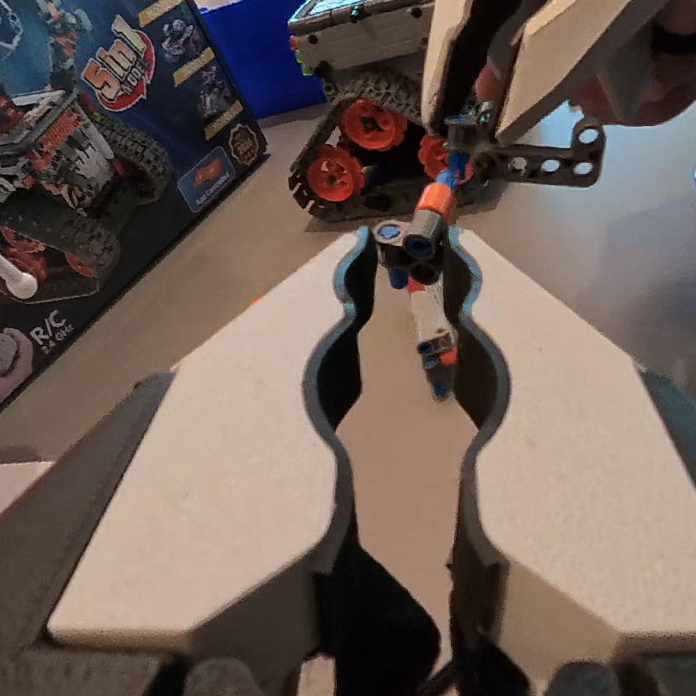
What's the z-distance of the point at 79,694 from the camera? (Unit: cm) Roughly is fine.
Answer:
6
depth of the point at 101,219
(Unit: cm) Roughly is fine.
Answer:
45
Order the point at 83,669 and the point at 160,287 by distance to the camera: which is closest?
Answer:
point at 83,669
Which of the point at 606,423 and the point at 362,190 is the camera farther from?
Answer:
point at 362,190
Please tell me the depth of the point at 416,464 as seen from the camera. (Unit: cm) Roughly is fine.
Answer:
27
